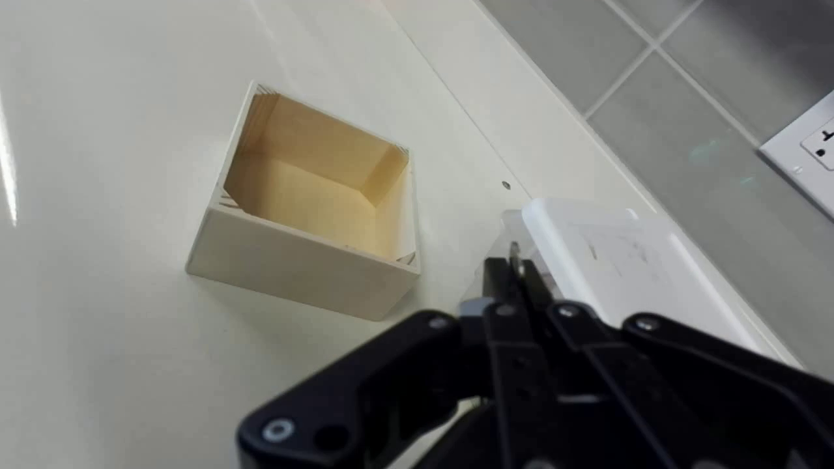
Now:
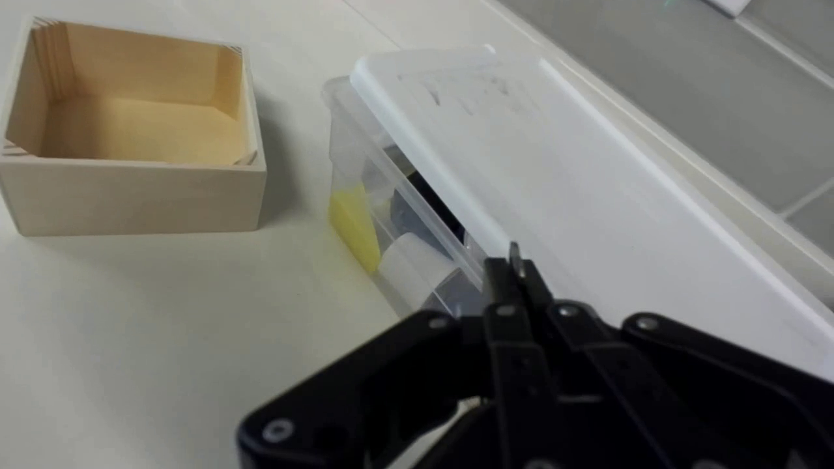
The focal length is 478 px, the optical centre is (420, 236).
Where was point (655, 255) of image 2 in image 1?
out of view
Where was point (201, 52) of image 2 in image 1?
[373, 145]
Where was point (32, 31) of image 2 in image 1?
[255, 96]
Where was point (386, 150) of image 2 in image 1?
hidden
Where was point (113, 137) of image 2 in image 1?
[274, 198]
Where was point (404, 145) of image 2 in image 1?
[567, 292]
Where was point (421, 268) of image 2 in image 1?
hidden
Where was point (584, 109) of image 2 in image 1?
[709, 292]
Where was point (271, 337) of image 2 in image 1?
hidden
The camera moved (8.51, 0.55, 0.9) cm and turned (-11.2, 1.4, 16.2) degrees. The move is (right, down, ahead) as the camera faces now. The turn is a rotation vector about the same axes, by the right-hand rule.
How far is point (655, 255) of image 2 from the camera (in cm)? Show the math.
Same point in image 1: out of view, so can't triangulate
Estimated depth: about 29.1 cm
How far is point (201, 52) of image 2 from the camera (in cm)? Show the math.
Same point in image 1: (373, 145)
Lens distortion: small
Corrected for the turn = (373, 145) rotated by (11.2, -1.4, -16.2) degrees = (320, 64)
Shift in x = 320 - 201 = 119 px
Pixels from centre = 320 - 420 = -100 px
Depth = (focal length * move right - pixels from centre * move ahead) / shift = (478 * 8.51 - (-100) * 0.9) / 119 = (4067.78 - (-90)) / 119 = 4157.78 / 119 = 34.9 cm
